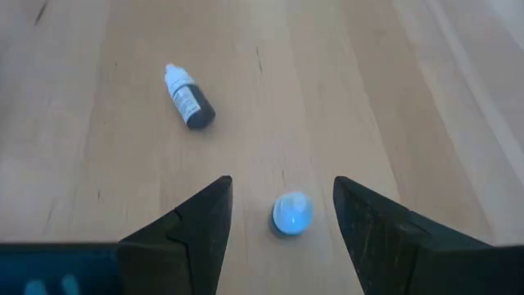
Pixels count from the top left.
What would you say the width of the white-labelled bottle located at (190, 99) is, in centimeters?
about 1.7 centimeters
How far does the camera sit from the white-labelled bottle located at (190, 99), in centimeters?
about 15.8 centimeters
